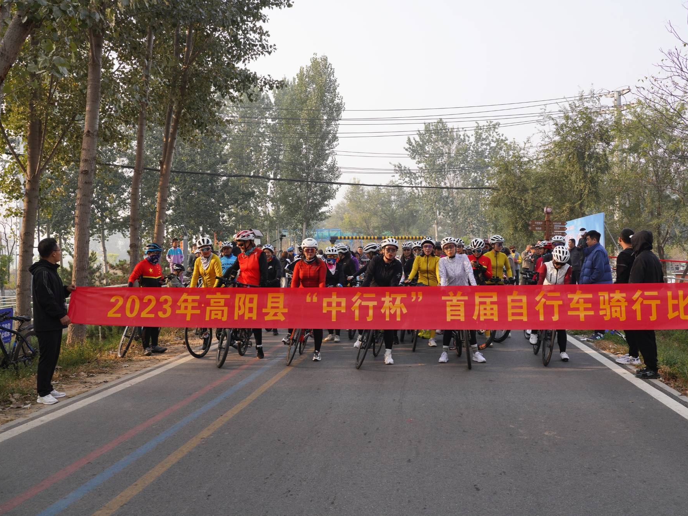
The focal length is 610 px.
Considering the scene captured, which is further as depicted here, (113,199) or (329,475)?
(113,199)

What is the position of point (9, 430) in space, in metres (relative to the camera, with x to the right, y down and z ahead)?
(-3.37, 1.74, 6.26)

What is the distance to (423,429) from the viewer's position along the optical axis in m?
5.90

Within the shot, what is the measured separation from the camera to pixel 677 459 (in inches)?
195

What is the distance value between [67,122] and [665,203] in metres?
28.0

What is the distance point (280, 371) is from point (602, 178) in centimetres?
2711

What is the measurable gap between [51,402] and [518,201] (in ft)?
106

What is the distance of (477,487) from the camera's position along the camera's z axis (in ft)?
14.5

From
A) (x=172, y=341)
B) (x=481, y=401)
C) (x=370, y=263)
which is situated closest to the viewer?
(x=481, y=401)

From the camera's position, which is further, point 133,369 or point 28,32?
point 133,369

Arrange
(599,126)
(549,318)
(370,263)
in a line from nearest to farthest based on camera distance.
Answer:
1. (549,318)
2. (370,263)
3. (599,126)

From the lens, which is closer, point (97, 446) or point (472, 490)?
point (472, 490)

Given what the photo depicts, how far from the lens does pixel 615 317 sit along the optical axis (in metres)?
8.67

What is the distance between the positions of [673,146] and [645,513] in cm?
1836

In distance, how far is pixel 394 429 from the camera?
5935 mm

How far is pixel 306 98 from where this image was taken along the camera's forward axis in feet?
186

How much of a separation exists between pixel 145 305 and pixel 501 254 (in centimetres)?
686

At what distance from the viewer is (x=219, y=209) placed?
4440 cm

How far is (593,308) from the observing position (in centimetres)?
882

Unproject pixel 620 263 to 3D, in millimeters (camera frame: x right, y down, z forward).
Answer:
(4343, 79, 9517)

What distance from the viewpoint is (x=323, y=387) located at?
313 inches

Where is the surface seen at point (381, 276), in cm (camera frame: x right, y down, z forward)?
(66, 33, 1072)

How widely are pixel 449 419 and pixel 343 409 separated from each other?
119 centimetres
